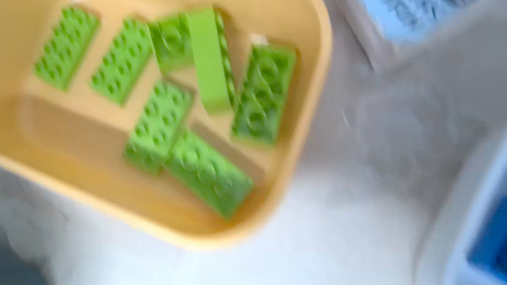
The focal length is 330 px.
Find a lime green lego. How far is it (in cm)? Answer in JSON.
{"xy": [63, 53], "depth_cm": 27.9}
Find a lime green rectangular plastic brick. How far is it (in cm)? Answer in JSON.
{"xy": [198, 166], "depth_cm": 24.7}
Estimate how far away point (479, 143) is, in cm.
22.4
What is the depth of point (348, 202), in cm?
23.5
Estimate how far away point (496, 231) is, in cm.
19.8
